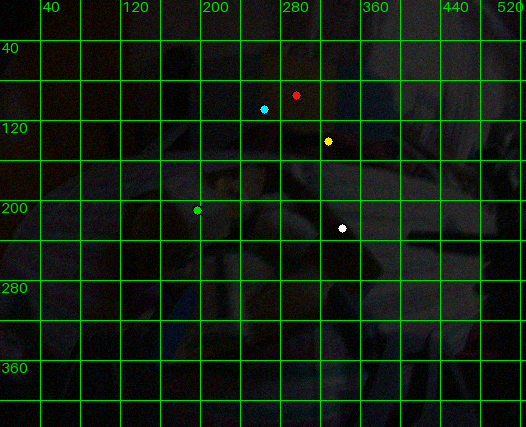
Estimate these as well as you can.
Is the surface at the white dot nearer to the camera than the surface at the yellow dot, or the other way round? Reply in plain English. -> The surface at the white dot is closest.
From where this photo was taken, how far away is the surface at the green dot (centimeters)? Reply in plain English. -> 21.0 centimeters from the camera.
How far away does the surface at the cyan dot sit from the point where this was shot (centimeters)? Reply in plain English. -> Roughly 86.5 centimeters.
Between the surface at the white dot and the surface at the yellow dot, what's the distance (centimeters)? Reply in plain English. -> approx 46.3 centimeters
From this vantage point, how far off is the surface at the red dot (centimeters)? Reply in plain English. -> Looks like 81.9 centimeters.
